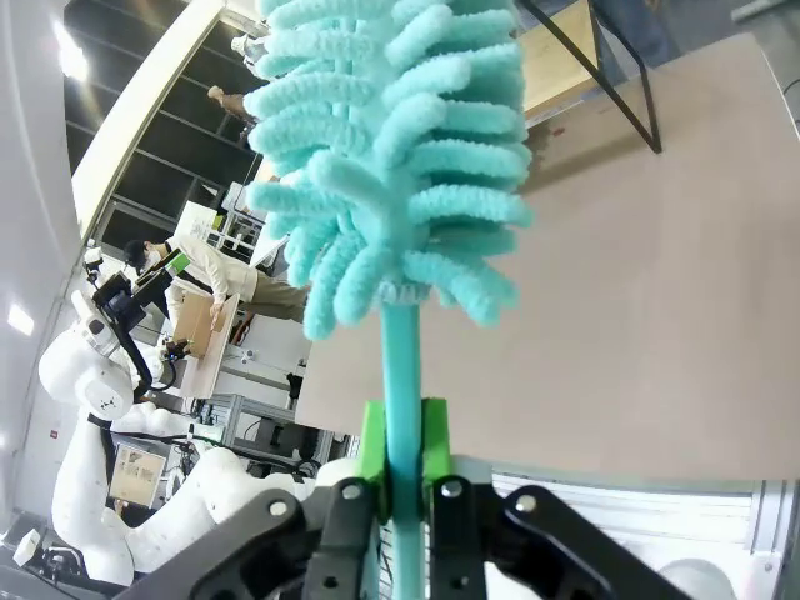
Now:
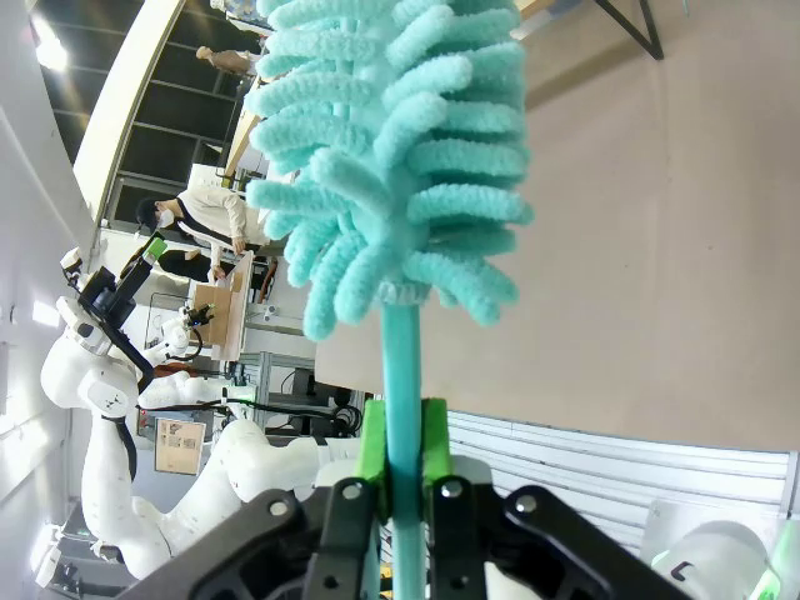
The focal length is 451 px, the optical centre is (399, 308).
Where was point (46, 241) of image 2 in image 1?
[34, 250]
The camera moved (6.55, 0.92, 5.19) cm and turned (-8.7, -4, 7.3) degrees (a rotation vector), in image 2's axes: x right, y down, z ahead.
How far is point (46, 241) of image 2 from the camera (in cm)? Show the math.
Match in image 1: (34, 250)
Lens distortion: too large to triangulate
Depth ≈ 327.0 cm
